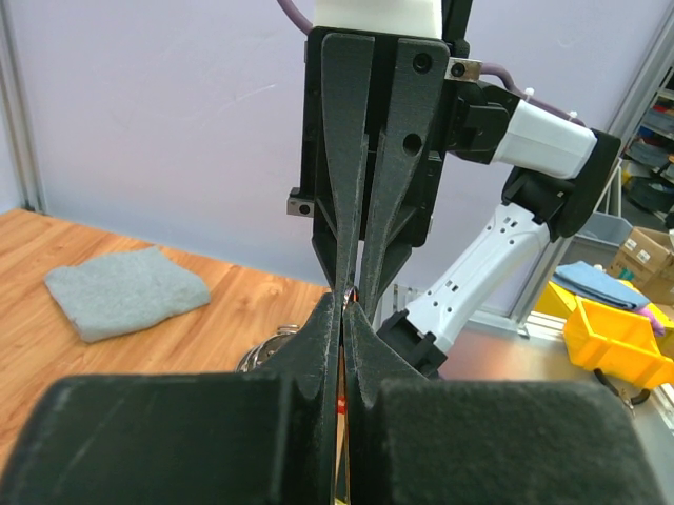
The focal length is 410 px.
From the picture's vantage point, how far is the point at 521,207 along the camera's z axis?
0.494m

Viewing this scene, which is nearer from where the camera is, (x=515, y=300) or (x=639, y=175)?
(x=515, y=300)

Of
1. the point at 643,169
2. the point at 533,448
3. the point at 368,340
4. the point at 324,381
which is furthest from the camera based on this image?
the point at 643,169

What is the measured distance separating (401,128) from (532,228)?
0.366 meters

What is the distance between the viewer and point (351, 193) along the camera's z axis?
166mm

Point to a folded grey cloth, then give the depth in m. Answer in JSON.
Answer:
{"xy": [124, 289], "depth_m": 0.637}

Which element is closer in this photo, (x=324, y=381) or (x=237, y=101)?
(x=324, y=381)

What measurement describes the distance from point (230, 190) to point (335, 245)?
0.636 m

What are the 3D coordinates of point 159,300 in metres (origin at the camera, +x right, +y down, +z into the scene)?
(-0.283, 0.068, 0.631)

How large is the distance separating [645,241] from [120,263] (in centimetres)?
160.9

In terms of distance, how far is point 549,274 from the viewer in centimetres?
77.2

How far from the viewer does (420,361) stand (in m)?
0.481

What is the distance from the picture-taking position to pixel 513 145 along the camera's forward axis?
36.1cm

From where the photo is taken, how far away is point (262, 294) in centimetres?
73.6

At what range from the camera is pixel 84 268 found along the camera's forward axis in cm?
66.1

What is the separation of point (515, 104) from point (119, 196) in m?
0.769

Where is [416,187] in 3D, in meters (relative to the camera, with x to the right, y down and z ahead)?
(0.035, -0.033, 0.200)

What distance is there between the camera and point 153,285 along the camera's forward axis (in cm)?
65.9
